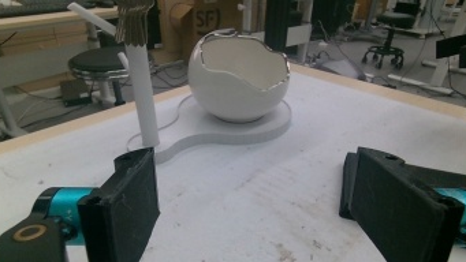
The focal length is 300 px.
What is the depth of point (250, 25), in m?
2.186
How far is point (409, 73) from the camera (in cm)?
270.4
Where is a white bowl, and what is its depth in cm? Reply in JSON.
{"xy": [239, 98], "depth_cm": 35.6}
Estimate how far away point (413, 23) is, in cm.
270.3
